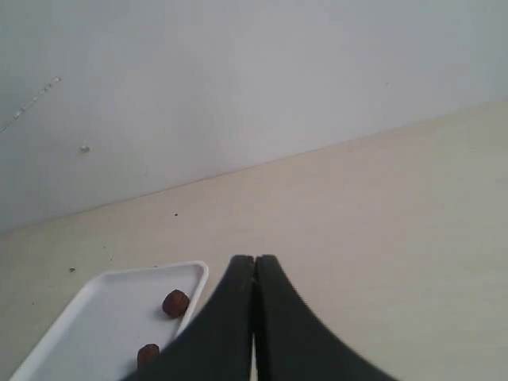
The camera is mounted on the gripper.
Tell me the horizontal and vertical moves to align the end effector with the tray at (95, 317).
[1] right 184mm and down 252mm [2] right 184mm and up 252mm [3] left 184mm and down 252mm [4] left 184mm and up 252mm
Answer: 3
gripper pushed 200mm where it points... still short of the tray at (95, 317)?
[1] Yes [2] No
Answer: 1
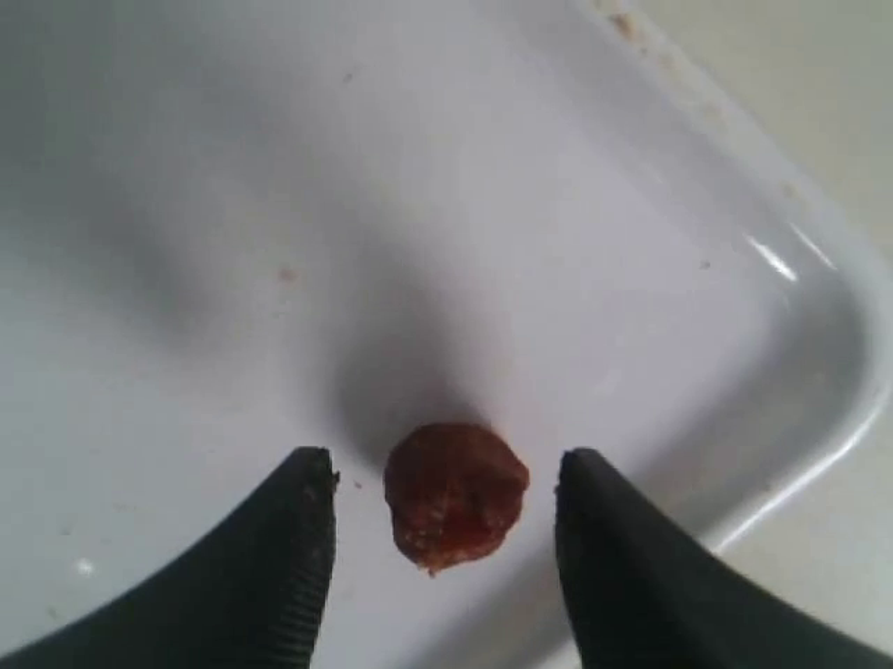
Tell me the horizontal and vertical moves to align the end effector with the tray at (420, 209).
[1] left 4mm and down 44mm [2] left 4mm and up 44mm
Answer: 2
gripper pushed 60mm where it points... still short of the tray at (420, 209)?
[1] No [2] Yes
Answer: 1
